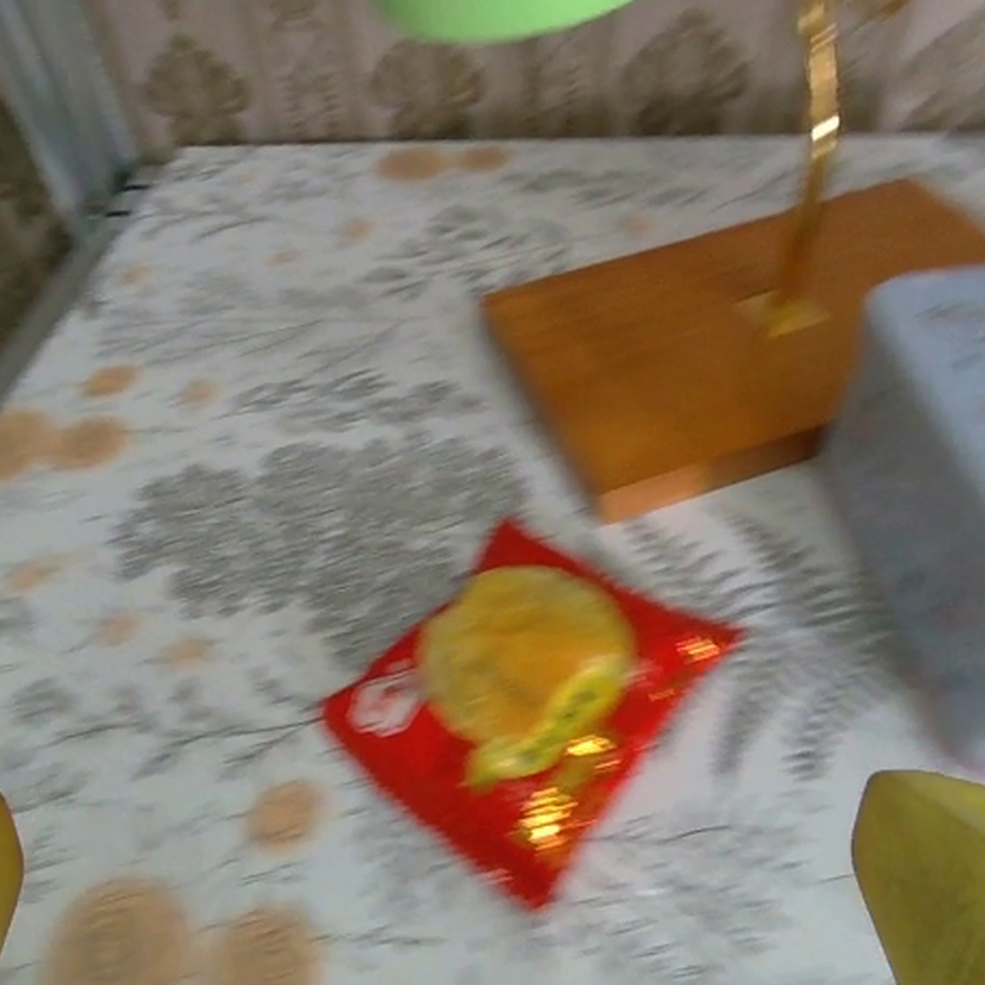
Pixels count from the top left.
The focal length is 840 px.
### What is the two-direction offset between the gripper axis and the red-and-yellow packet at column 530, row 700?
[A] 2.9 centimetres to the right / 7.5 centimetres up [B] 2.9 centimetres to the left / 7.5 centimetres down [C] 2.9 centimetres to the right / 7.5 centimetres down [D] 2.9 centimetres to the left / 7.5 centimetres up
C

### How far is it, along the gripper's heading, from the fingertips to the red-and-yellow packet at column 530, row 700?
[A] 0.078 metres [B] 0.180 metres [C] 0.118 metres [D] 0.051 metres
C

